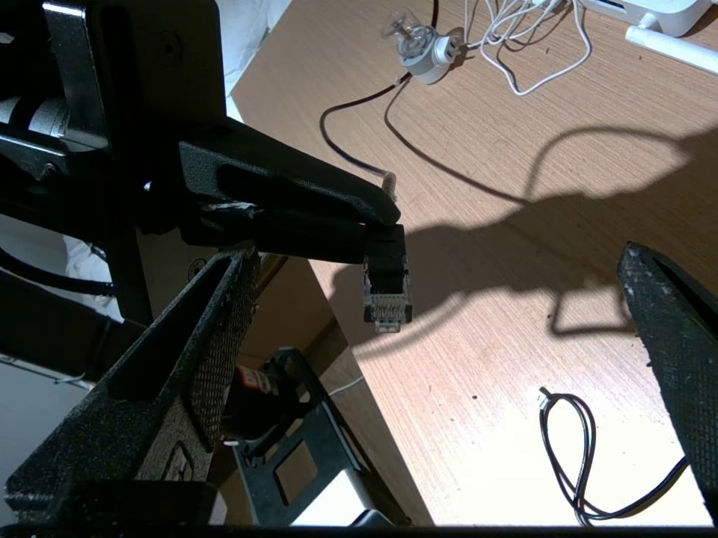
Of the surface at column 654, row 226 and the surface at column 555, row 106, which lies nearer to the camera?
The nearer one is the surface at column 654, row 226.
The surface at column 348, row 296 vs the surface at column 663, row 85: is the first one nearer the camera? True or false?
false
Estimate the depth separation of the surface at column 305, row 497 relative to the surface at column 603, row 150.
The surface at column 305, row 497 is 110 millimeters farther back.
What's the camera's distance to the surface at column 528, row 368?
It's roughly 395 millimeters from the lens.
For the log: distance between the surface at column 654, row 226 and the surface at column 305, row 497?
Roughly 425 millimeters.
